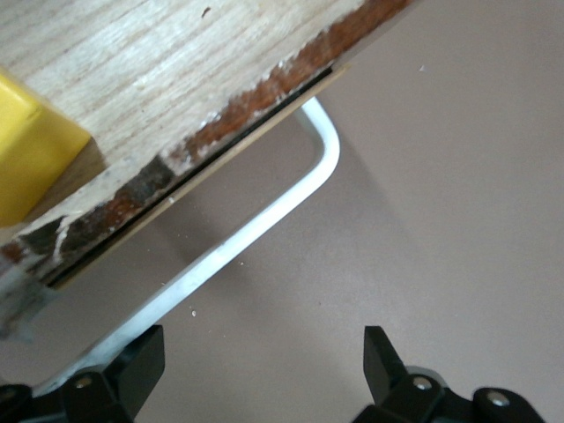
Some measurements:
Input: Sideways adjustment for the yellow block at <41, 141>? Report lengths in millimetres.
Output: Left 83 mm
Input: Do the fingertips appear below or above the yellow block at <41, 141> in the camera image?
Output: Below
